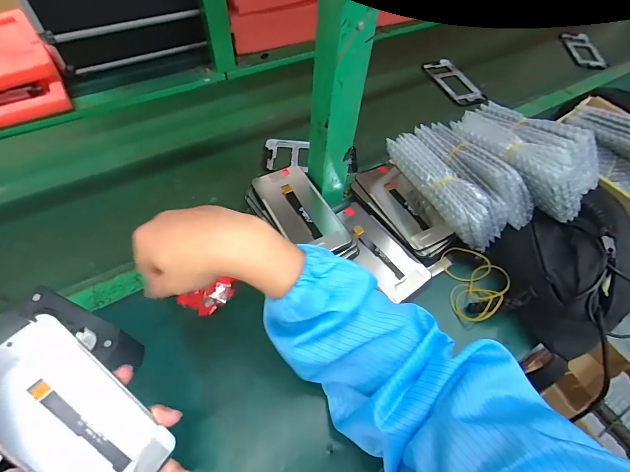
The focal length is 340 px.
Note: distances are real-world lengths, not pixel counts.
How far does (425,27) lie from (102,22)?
0.741 meters

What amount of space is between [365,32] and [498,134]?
252mm

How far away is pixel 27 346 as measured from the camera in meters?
0.250

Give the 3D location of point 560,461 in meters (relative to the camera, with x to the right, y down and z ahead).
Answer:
(0.147, 0.135, 0.202)

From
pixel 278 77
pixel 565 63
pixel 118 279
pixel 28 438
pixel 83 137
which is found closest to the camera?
pixel 28 438

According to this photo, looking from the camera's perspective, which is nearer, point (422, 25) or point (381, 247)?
point (381, 247)

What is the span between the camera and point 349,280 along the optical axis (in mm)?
283

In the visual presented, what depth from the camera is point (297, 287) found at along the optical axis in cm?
27.5

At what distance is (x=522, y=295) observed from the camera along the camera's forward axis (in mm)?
406

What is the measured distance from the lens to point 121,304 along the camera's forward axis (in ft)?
1.364

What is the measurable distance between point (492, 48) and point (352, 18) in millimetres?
751

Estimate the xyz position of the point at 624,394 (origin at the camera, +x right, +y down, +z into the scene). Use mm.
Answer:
(815, 417, 889)

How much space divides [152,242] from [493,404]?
0.306 meters

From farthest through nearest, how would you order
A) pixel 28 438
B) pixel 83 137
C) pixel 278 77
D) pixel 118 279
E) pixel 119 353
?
1. pixel 278 77
2. pixel 83 137
3. pixel 118 279
4. pixel 119 353
5. pixel 28 438

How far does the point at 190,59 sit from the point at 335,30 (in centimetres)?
52.8

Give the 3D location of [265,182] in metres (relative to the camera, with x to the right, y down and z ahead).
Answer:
(-0.067, -0.074, 0.461)

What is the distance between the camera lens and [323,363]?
0.292 m

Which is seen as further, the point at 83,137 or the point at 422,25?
the point at 422,25

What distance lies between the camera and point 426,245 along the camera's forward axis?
1.496 feet

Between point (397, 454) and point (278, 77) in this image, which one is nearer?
point (397, 454)

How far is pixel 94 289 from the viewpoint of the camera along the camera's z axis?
426 millimetres

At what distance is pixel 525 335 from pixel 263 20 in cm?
79.6

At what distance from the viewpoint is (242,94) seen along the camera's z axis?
2.252 feet
